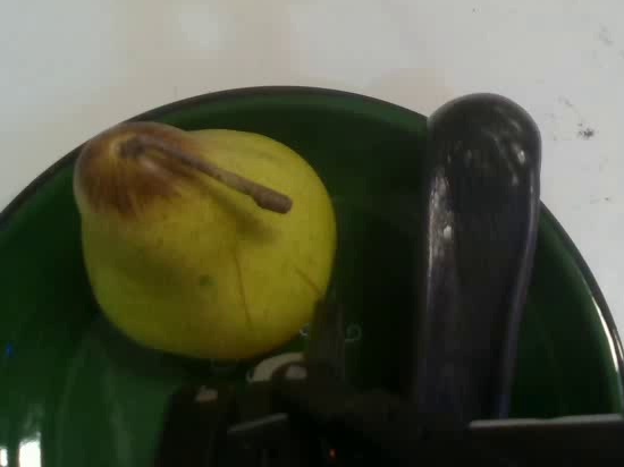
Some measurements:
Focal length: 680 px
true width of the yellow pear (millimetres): 73
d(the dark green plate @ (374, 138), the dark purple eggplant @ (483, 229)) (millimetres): 66
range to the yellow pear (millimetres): 181
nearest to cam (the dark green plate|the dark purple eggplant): dark purple eggplant
